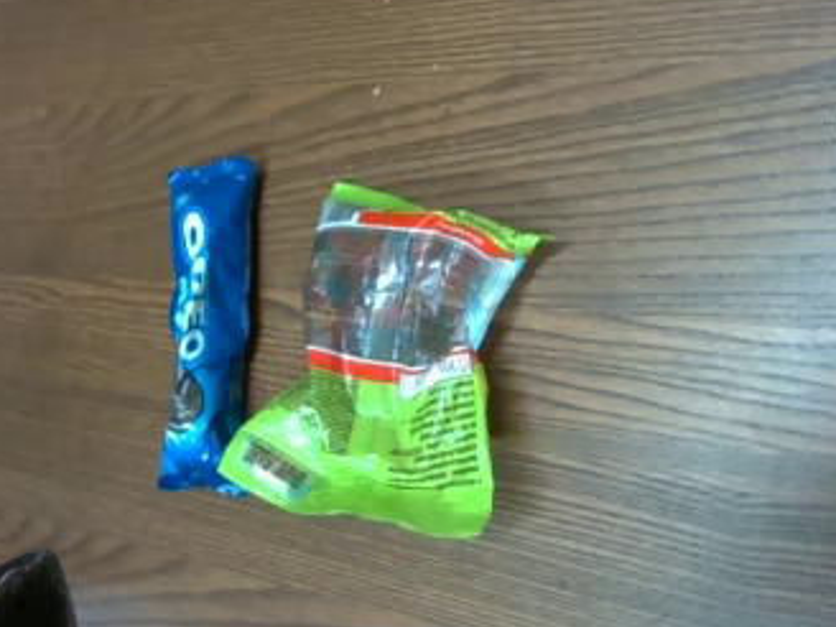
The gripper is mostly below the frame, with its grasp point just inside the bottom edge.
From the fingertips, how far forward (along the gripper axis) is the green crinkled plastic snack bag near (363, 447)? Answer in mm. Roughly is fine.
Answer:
255 mm
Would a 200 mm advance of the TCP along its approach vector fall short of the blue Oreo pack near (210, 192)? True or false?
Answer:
True
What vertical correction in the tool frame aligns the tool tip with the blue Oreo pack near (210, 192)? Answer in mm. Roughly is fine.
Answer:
Down 73 mm
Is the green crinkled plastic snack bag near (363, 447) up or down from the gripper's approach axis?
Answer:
Down
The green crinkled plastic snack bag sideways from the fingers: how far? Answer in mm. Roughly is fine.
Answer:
Left 51 mm
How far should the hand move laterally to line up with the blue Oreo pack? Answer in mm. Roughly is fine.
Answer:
Left 150 mm
